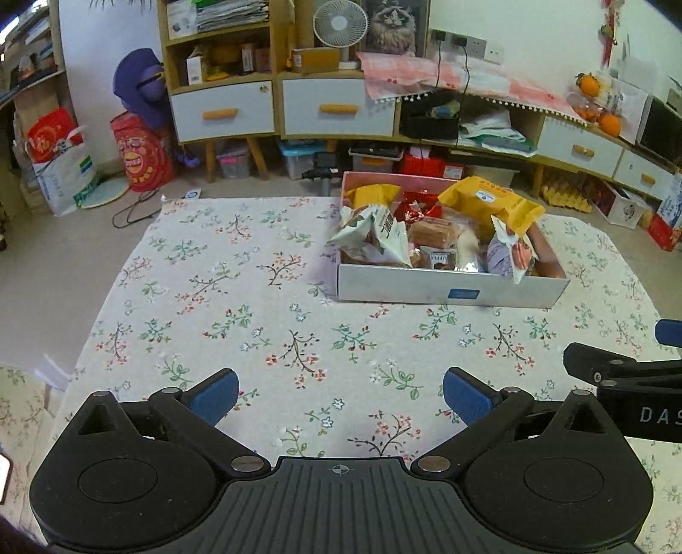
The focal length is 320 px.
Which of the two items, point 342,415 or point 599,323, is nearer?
point 342,415

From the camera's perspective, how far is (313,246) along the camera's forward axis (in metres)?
0.377

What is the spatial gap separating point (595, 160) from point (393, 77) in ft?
2.967

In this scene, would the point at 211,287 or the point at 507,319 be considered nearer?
the point at 507,319

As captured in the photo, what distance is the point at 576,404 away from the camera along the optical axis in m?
0.072

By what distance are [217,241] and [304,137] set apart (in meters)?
0.754

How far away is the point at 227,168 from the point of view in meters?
1.097

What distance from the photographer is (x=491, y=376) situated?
0.256 meters

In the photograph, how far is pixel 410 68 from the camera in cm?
81.5

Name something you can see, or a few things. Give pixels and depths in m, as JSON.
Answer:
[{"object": "floral tablecloth", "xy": [239, 307], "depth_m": 0.312}, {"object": "large yellow packet", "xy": [489, 203], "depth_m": 0.308}, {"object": "white-green packet", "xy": [373, 237], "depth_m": 0.283}, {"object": "red bag", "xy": [141, 149], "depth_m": 0.991}]

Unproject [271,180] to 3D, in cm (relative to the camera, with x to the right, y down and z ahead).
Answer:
(-26.6, -42.9, 113.2)

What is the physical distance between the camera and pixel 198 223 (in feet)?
1.338

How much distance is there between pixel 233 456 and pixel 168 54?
119.6 centimetres

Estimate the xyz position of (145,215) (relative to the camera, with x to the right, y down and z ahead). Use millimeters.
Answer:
(-732, -293, 1000)

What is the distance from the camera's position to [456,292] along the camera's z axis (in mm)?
297

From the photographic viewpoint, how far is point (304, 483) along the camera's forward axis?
55 millimetres

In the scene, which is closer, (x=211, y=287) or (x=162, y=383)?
(x=162, y=383)

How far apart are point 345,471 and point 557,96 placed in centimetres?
139.7
